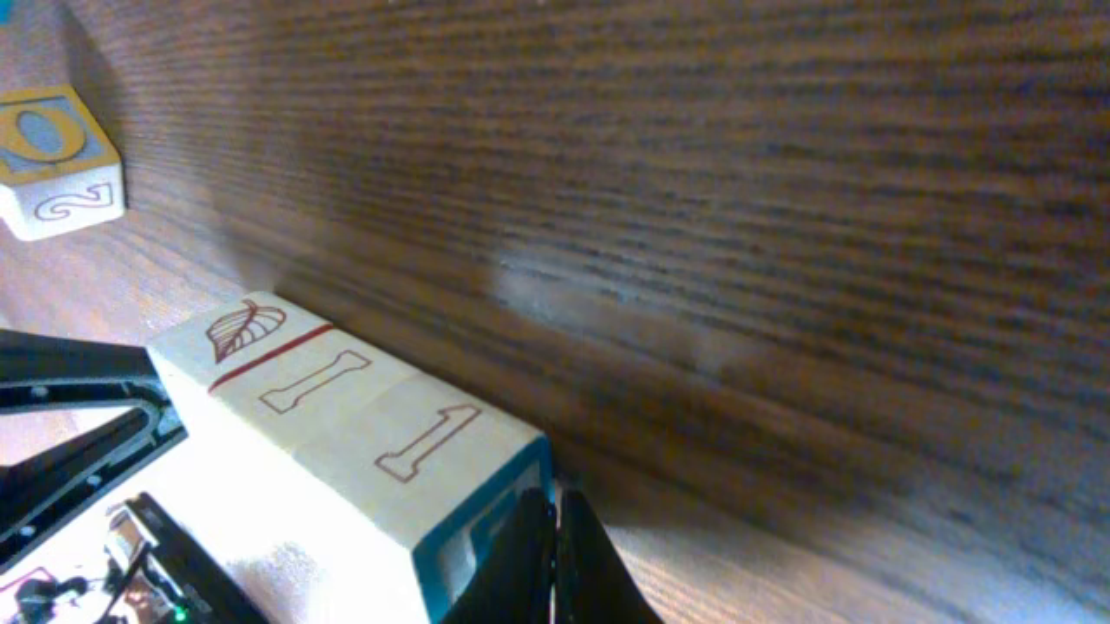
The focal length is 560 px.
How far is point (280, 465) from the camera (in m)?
0.094
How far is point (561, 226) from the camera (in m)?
0.076
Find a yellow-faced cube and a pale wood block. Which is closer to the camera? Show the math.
Yellow-faced cube: at (59, 156), depth ≈ 16.4 cm
Pale wood block: at (309, 406), depth ≈ 10.2 cm
Depths: 10.2 < 16.4
Closer: pale wood block
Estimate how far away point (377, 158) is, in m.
0.094
